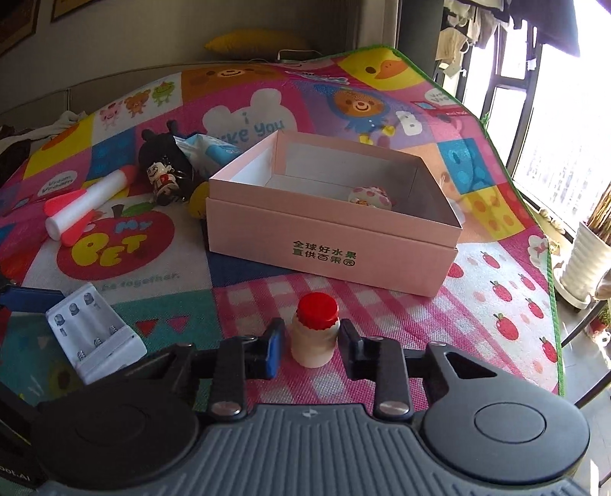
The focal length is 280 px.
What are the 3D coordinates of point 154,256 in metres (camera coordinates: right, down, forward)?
(-0.137, -0.001, 0.225)

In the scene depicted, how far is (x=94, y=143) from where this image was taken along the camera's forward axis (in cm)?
38.0

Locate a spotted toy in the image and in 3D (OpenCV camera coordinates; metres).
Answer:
(369, 197), at (0.062, -0.063, 0.289)

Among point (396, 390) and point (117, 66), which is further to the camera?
point (117, 66)

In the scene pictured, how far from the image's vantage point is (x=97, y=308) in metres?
0.157

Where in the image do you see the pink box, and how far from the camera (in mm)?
[328,244], 211 mm

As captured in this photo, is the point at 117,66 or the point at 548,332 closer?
the point at 548,332

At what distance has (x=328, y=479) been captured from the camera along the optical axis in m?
0.038

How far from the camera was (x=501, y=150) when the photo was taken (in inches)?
87.55

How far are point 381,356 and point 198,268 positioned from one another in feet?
0.589

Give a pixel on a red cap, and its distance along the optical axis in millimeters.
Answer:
(317, 310), 127 millimeters

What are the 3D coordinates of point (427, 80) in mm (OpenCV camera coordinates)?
(266, -401, 514)

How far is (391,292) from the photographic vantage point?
0.740ft

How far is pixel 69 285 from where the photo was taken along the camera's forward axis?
17.8 centimetres

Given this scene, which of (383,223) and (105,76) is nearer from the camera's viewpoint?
(383,223)

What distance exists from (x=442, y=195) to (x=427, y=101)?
1.192 feet

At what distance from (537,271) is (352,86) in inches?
17.92

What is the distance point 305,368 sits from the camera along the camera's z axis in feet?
0.531

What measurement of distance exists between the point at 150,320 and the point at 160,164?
0.206 metres

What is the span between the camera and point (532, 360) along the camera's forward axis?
178mm
